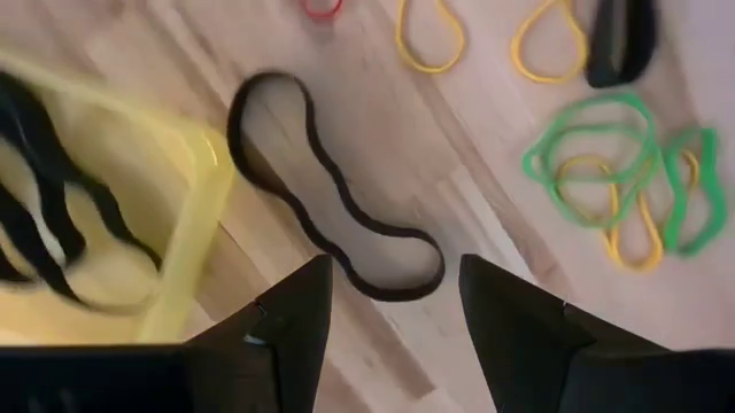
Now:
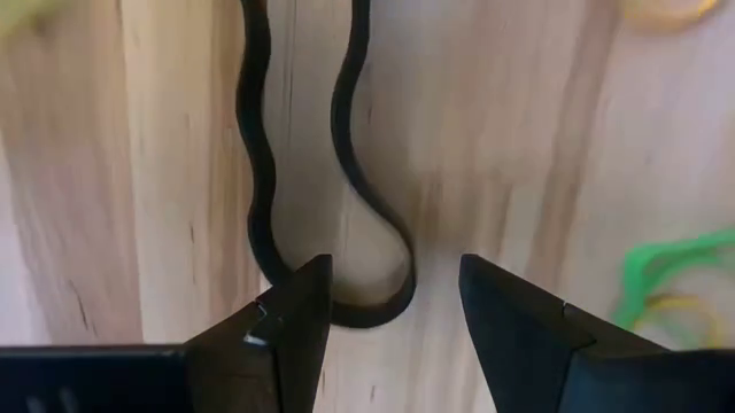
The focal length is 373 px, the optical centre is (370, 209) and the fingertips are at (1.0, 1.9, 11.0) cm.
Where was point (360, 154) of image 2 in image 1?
[369, 212]
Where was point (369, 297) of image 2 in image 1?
[416, 281]
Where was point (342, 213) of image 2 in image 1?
[383, 245]
